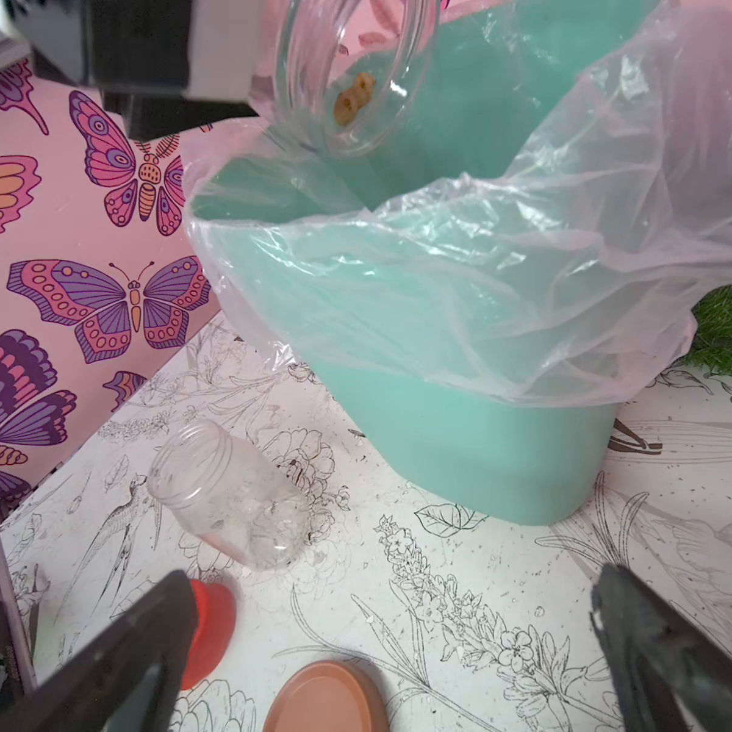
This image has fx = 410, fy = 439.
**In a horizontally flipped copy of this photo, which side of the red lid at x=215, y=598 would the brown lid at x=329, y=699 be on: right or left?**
Left.

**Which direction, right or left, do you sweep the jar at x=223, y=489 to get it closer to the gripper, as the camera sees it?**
Right.

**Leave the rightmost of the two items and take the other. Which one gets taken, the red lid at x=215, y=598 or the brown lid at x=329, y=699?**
The red lid.

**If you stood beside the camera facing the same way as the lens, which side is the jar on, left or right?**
Left.

